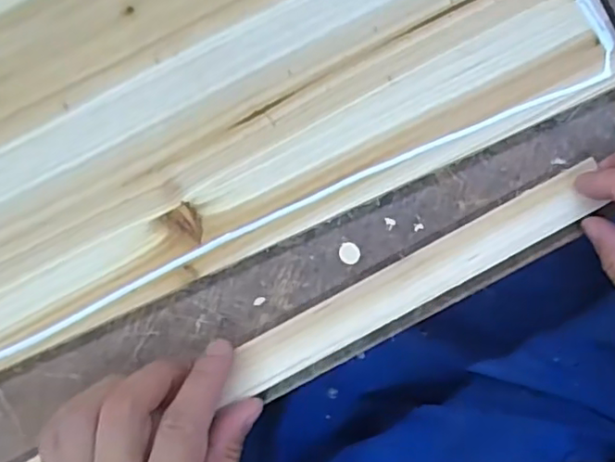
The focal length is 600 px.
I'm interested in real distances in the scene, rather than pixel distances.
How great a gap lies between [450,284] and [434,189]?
5.4 centimetres

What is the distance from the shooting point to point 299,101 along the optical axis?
33.7 cm

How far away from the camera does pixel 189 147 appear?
1.120 ft

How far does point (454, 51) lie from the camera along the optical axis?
0.327 metres

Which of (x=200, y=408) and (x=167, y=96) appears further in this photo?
(x=167, y=96)

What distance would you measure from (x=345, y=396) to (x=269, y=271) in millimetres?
155

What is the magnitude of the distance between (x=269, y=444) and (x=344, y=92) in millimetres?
261

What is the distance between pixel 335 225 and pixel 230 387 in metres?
0.104

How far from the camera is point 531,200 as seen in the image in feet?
1.049

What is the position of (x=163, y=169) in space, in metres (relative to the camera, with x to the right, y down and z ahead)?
(-0.074, -0.032, 0.343)

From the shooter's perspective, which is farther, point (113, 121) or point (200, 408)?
point (113, 121)

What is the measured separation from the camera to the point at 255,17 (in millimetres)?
345

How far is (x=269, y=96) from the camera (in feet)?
1.115

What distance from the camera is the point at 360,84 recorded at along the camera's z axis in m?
0.333

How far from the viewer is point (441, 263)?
12.70 inches

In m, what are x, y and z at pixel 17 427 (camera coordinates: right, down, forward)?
(-0.155, 0.108, 0.353)

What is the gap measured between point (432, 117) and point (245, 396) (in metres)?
0.183

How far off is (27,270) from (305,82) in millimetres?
179

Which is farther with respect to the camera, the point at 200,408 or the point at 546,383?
the point at 546,383

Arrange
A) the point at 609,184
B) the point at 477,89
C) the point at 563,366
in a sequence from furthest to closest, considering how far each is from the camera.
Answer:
the point at 563,366 > the point at 477,89 > the point at 609,184

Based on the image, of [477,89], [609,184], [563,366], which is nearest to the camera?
[609,184]

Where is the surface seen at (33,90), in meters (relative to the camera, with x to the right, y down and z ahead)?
(-0.141, -0.073, 0.356)

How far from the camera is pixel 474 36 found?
1.069 ft
